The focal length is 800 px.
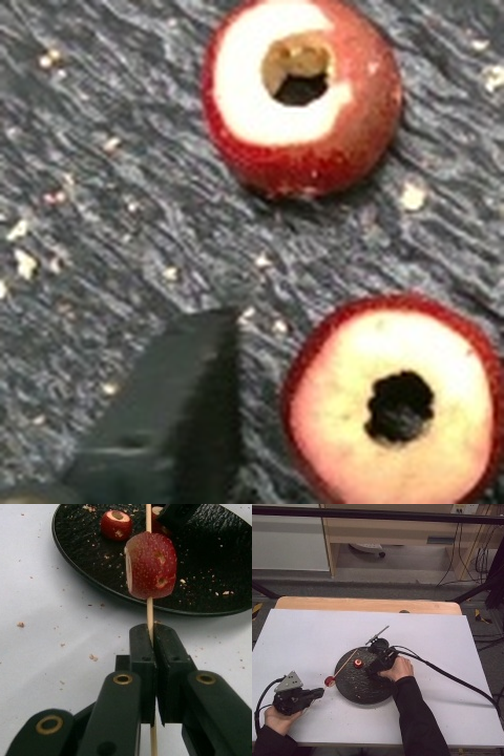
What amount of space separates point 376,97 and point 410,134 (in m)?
0.014

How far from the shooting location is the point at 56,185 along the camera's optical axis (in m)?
0.137

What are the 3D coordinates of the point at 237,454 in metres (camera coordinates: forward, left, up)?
(0.117, 0.002, -0.030)

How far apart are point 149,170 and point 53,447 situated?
4.6 cm

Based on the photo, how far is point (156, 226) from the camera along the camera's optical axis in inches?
5.19

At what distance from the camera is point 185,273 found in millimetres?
129

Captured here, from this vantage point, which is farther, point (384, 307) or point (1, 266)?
point (1, 266)

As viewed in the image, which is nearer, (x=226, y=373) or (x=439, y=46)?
(x=226, y=373)

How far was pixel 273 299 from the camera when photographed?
0.411ft

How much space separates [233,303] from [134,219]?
0.071ft

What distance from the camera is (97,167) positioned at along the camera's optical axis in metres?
0.136

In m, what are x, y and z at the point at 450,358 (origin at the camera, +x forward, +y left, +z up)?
(0.098, -0.025, -0.013)

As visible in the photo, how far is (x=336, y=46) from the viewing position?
0.111 m

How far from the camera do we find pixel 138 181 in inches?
5.27

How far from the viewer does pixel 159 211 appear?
0.434ft

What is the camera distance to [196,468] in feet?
0.255

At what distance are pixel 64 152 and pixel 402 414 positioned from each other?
7.1 centimetres

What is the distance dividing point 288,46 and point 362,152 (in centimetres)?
1.8

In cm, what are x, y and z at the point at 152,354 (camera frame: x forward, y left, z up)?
(8.9, 1.1, -1.1)

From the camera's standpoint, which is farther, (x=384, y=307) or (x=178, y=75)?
(x=178, y=75)
